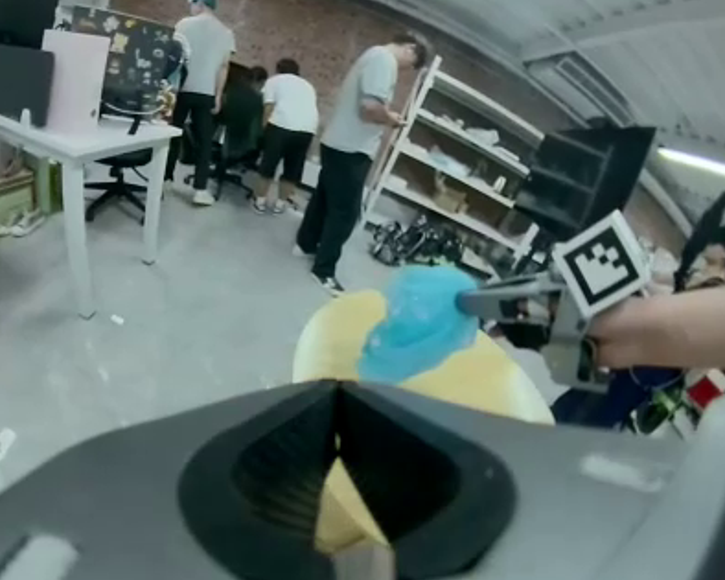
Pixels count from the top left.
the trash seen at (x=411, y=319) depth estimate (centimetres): 32.5
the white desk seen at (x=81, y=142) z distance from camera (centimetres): 51.4
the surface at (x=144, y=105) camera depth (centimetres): 72.4
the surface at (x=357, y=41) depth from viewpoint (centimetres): 246.7
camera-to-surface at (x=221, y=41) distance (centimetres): 136.8
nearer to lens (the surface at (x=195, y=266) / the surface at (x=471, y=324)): surface at (x=471, y=324)
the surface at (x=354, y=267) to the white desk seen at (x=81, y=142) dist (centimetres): 198.9
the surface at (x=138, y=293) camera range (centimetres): 112.3
